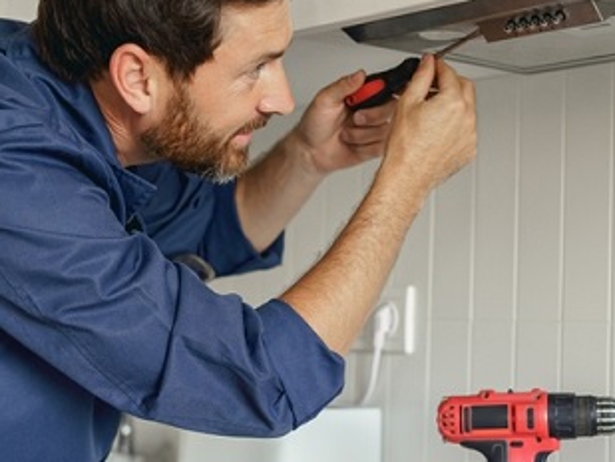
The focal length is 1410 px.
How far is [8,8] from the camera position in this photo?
2131 millimetres

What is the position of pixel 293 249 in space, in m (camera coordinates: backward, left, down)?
(-2.19, 0.02, 0.03)

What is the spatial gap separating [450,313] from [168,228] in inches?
15.7

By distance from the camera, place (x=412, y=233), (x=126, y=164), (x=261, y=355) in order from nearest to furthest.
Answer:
(x=261, y=355), (x=126, y=164), (x=412, y=233)

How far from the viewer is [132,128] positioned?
152 centimetres

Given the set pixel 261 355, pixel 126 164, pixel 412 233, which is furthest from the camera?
pixel 412 233

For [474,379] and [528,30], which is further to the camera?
[474,379]

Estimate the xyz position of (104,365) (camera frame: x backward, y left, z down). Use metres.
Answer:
(-1.28, 0.18, 0.12)

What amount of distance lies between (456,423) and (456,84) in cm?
37

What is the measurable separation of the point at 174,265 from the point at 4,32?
380 millimetres

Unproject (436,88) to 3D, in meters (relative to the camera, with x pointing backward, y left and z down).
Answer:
(-1.50, -0.14, -0.15)

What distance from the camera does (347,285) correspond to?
1.38 meters

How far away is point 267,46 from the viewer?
1451 millimetres

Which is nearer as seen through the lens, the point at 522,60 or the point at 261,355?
the point at 261,355

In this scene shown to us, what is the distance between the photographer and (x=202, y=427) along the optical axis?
130 cm

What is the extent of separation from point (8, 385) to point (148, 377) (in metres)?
0.20

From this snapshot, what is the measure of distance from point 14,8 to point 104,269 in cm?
95

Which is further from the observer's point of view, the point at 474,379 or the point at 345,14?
the point at 474,379

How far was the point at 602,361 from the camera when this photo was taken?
1.66 meters

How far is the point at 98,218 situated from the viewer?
4.27 ft

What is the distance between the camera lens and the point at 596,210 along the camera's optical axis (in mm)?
1687

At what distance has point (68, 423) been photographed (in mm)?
1433

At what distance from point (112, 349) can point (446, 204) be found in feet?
2.45
